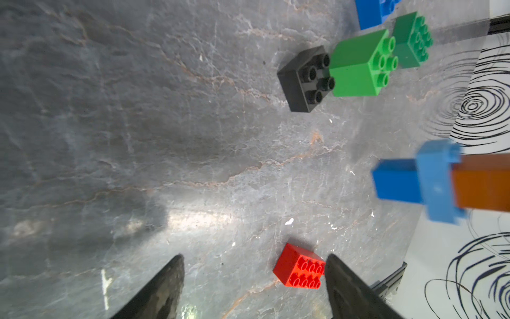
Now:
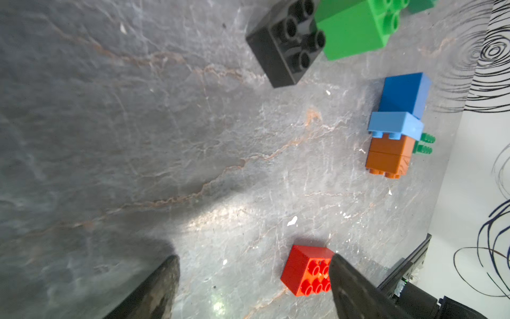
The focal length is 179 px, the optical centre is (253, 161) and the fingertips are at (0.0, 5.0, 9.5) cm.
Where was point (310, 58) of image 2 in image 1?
[322, 95]
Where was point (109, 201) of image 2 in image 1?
[167, 176]
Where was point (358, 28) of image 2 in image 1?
[359, 79]
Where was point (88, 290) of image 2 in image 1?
[137, 241]
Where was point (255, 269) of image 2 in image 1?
[254, 257]
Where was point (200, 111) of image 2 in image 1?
[237, 121]
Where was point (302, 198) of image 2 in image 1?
[299, 203]
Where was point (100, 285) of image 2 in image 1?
[146, 240]
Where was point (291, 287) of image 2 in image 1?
[281, 278]
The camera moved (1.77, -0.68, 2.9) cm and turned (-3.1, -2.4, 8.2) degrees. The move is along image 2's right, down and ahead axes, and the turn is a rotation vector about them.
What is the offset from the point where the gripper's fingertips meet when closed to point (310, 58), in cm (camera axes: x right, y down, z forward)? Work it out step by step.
Match in image 1: (322, 95)
Lens distortion: small
Without the rotation = (322, 95) rotated by (3.1, 2.4, -8.2) degrees = (321, 72)
Shift in y = 72 − 58 = 14 px
Pixels from centre = 72 − 161 = -89 px
Depth = (focal length × move down − pixels from centre × move ahead) ÷ shift = (179 × (-0.68) − (-89) × 2.9) ÷ 14 = (-121.72 − (-258.1)) ÷ 14 = 136.38 ÷ 14 = 9.7 cm
Right of the camera ≈ 3.1 cm
Down from the camera ≈ -5.3 cm
Offset = (right, down, depth) − fingertips = (3.1, -5.3, 9.7) − (0.0, 5.0, 9.5) = (3.1, -10.3, 0.2) cm
Between the fingers? no
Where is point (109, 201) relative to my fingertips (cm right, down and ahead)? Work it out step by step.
Match in image 1: (167, 176)
Lens distortion: small
Without the rotation = (167, 176) rotated by (3.1, 2.4, -8.2) degrees = (179, 177)
Shift in x = 179 − 109 = 70 px
Pixels from centre = 179 − 253 = -74 px
Depth = (focal length × move right − pixels from centre × move ahead) ÷ shift = (179 × 1.77 − (-74) × 2.9) ÷ 70 = (316.83 − (-214.6)) ÷ 70 = 531.43 ÷ 70 = 7.6 cm
Right of the camera = (x − centre x) × depth ÷ focal length = (109 − 253) × 7.6 ÷ 179 = -6.1 cm
Down from the camera = (y − centre y) × depth ÷ focal length = (201 − 161) × 7.6 ÷ 179 = 1.7 cm
Offset = (right, down, depth) − fingertips = (-6.1, 1.7, 7.6) − (0.0, 5.0, 9.5) = (-6.1, -3.3, -1.9) cm
Between the fingers? no
